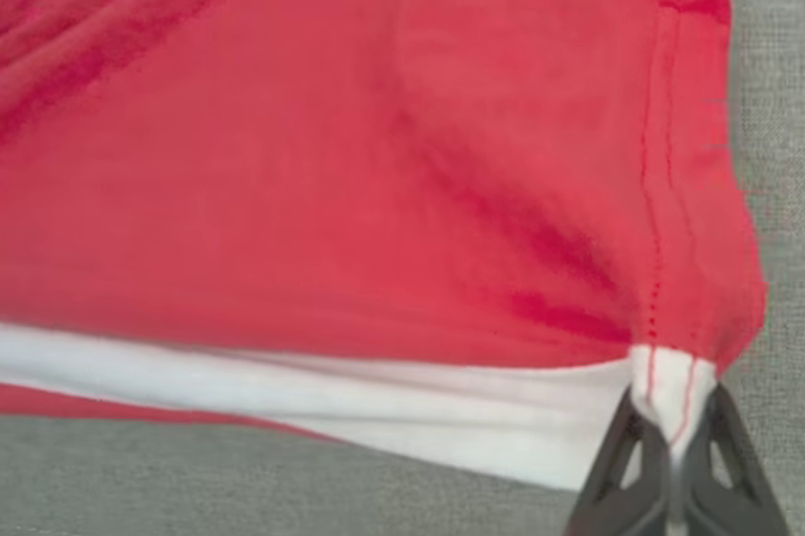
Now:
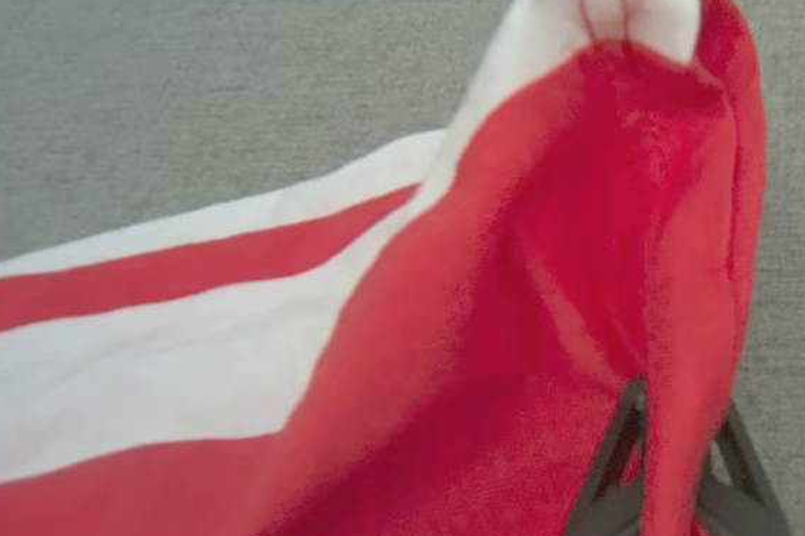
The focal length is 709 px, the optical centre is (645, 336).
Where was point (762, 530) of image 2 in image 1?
on the gripper
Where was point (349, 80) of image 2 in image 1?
out of view
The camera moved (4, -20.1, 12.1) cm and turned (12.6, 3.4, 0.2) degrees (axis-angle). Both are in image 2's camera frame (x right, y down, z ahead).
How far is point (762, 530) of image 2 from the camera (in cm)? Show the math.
Match in image 1: it moves with the camera, so can't triangulate
Depth by eye ≈ 7.6 cm
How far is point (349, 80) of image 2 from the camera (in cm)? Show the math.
Match in image 1: out of view, so can't triangulate
Depth by eye ≈ 17.9 cm
